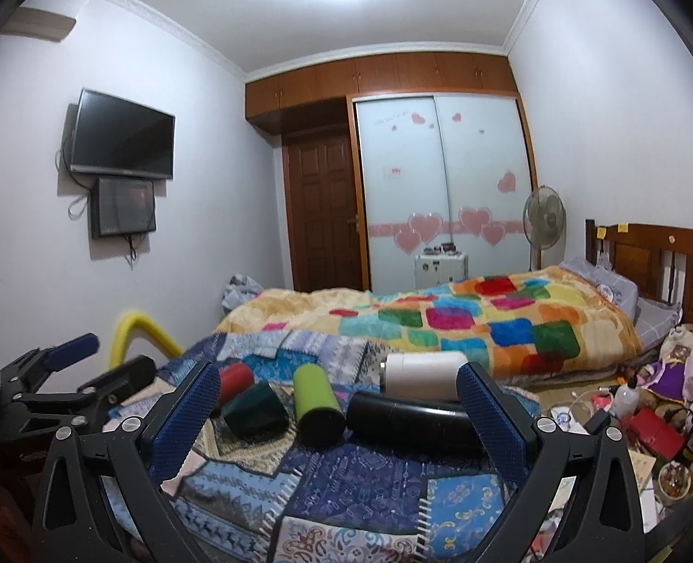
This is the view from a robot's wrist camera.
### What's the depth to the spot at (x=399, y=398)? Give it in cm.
Maybe 34.4 cm.

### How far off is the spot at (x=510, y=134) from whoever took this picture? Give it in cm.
About 186.5 cm from the camera.

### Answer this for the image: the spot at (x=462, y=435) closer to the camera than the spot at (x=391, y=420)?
Yes.

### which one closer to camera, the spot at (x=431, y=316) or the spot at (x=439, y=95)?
the spot at (x=431, y=316)

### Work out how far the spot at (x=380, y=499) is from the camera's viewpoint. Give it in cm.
It's roughly 23.6 cm from the lens.

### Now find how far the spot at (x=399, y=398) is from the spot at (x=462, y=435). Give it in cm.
I get 9.9 cm.

